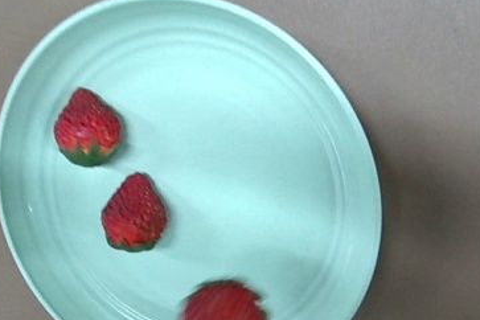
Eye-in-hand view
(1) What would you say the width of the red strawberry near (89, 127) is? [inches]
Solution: 1.2 inches
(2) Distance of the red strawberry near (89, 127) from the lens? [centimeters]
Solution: 24.8 centimeters
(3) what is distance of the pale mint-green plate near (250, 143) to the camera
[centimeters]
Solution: 24.7 centimeters
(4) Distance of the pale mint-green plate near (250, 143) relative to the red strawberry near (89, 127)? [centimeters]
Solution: 7.9 centimeters
